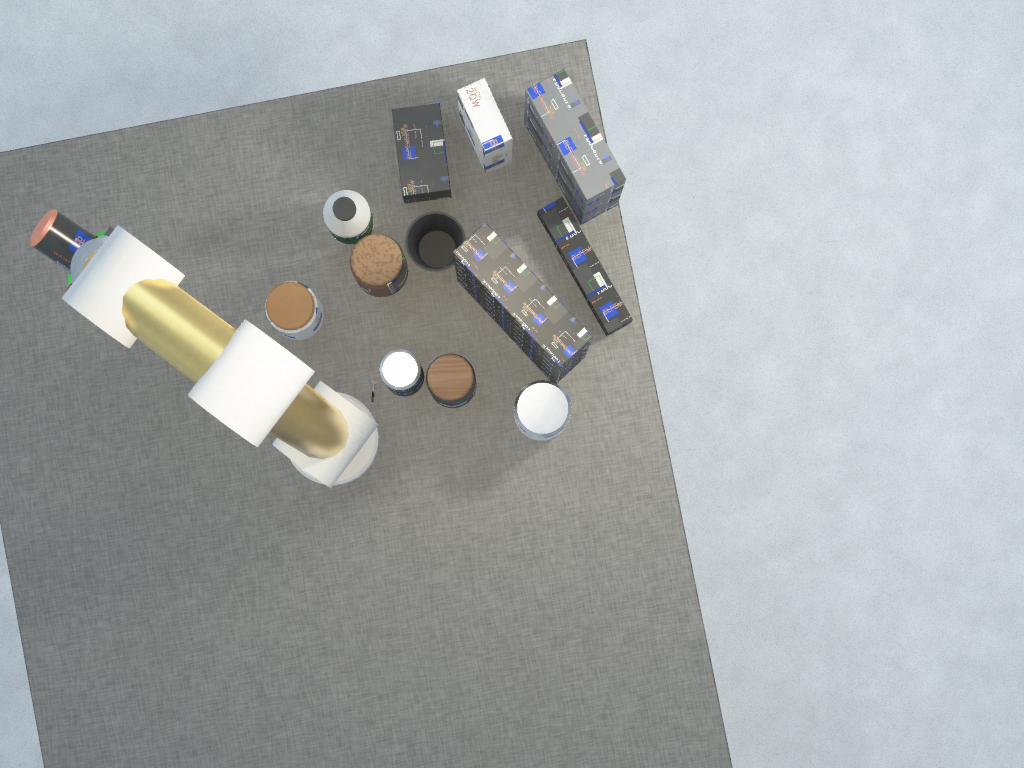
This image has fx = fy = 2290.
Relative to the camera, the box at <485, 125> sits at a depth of 292 centimetres.
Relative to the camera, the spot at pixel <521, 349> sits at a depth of 308 centimetres.
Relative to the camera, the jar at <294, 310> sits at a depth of 296 centimetres.
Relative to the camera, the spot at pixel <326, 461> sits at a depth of 289 centimetres.
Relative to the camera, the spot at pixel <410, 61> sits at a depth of 387 centimetres.
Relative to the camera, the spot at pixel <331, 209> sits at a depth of 298 centimetres.
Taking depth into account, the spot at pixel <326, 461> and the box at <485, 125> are 47 centimetres apart.
